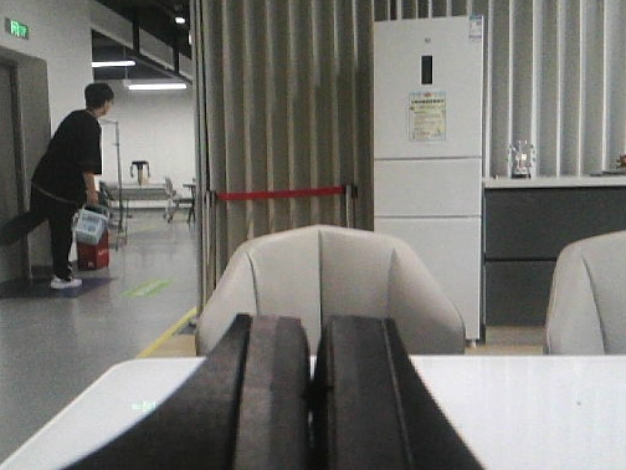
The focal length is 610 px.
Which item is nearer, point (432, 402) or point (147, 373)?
point (432, 402)

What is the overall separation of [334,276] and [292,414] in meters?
1.165

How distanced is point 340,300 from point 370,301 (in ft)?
0.204

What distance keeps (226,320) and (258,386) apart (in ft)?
3.471

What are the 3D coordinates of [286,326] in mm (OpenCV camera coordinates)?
(-5, 16, 110)

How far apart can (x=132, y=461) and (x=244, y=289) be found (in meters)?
1.120

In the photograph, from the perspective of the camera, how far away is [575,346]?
1.014m

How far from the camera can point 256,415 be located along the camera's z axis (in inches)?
3.36

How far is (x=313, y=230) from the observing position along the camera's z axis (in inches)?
50.98

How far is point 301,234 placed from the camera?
128.2 centimetres

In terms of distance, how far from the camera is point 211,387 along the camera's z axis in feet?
0.297

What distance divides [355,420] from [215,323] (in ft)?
3.468

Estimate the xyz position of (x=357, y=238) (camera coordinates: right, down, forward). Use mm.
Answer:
(92, 6, 1261)

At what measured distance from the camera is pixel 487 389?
78.8 centimetres

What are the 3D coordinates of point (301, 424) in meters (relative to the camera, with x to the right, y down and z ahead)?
(-0.002, 0.026, 0.085)

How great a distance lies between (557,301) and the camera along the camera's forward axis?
3.490 feet

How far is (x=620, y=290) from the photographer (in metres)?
1.103

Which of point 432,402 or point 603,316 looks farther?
point 603,316

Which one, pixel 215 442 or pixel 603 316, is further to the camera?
pixel 603 316

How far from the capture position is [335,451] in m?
0.079

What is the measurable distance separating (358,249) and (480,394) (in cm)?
51.5

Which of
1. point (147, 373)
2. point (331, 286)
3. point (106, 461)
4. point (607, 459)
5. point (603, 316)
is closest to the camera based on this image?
point (106, 461)

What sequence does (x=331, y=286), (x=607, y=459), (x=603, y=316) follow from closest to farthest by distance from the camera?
(x=607, y=459) < (x=603, y=316) < (x=331, y=286)
